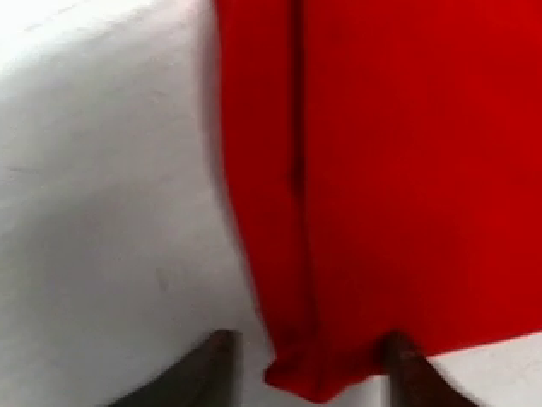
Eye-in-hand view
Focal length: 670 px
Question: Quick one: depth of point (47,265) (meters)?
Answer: 0.137 m

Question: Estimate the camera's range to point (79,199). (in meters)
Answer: 0.137 m

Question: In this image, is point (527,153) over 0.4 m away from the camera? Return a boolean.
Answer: false

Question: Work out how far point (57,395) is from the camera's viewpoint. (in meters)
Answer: 0.143 m

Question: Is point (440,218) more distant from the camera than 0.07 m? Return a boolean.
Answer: true

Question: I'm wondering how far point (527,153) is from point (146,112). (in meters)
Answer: 0.086 m

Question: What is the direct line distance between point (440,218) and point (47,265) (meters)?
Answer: 0.085 m

